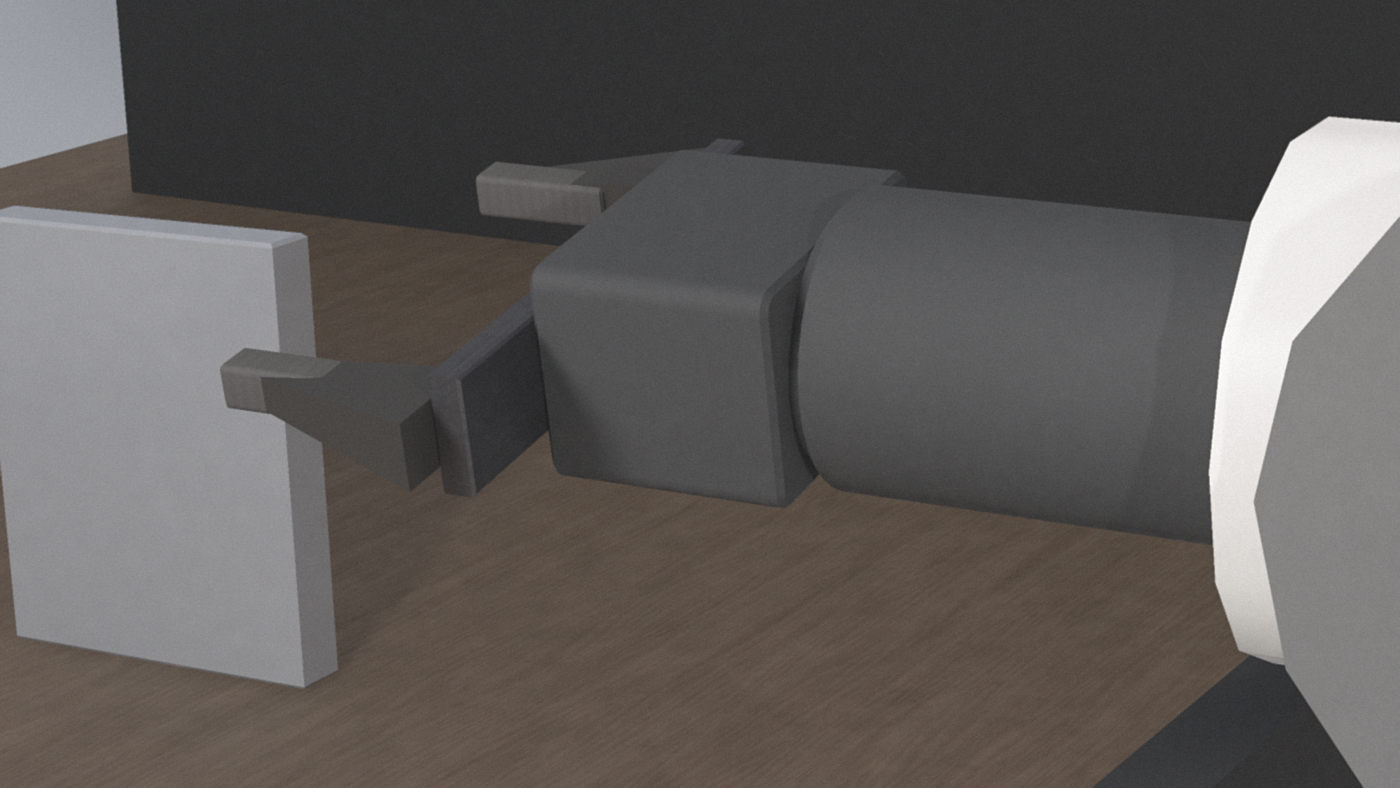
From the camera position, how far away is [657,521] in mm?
3680

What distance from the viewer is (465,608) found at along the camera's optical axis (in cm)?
341.4

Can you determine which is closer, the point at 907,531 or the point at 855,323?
the point at 855,323

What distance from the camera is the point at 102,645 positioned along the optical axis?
10.877ft

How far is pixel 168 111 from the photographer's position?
549.9 cm

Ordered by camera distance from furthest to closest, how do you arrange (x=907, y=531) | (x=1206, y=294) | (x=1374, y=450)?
(x=907, y=531)
(x=1206, y=294)
(x=1374, y=450)

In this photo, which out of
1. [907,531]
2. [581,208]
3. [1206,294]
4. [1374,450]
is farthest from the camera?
[907,531]

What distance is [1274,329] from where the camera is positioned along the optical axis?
1.497 feet

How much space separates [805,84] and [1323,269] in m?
4.29

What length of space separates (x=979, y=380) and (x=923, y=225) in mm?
28

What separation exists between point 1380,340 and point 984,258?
0.08 m

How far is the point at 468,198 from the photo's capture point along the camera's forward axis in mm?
5151

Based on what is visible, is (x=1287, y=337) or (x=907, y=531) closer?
(x=1287, y=337)

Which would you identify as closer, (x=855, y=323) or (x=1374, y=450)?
(x=1374, y=450)

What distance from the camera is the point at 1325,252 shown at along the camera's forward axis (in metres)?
0.46

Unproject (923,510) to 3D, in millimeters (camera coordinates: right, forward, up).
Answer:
(249, 3682, -130)

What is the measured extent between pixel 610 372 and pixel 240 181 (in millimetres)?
4987

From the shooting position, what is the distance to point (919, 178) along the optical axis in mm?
4642

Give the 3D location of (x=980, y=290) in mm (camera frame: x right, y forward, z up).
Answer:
(42, 494, 15)

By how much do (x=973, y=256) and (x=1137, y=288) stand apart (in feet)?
0.09

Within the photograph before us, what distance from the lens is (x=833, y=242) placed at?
508 millimetres

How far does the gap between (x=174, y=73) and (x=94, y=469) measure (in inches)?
90.76

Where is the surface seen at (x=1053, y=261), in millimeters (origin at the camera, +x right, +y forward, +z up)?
(53, 493, 20)
